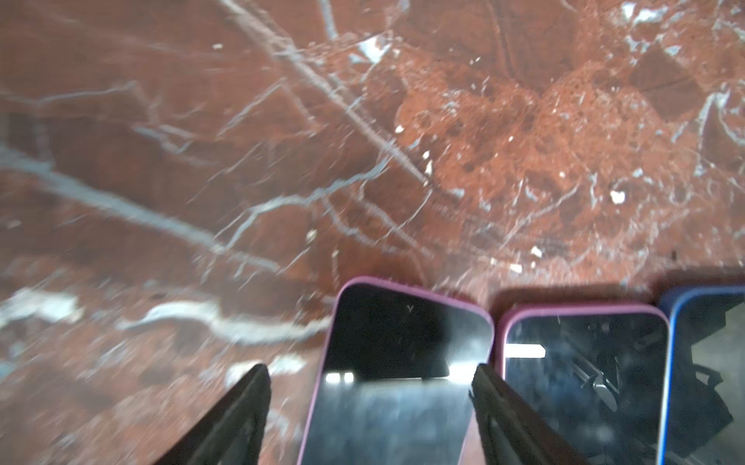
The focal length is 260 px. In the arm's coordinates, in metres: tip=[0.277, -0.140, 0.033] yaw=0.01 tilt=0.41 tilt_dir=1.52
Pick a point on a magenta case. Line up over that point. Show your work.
Magenta case: pixel (363, 279)
Where the gripper would land: (370, 349)
Offset right in the image ≈ -0.003 m
Offset up in the image ≈ 0.029 m
Image right, in the arm's axes = (cos(yaw), sin(yaw)) = (cos(0.01), sin(0.01)) = (1.000, 0.010)
Image up, in the arm's axes = (-sin(yaw), cos(yaw)) = (-0.010, 1.000)
Move = offset right × image right + offset up × image up = -0.003 × (1.000, 0.010) + 0.029 × (-0.010, 1.000) = (-0.003, 0.029) m
New position = tip + move = (0.277, -0.140) + (-0.003, 0.029) = (0.274, -0.111) m
Length of the move = √((-0.003)² + 0.029²) = 0.029 m
Lined up already (within 0.02 m)? 0.029 ≥ 0.02, so no
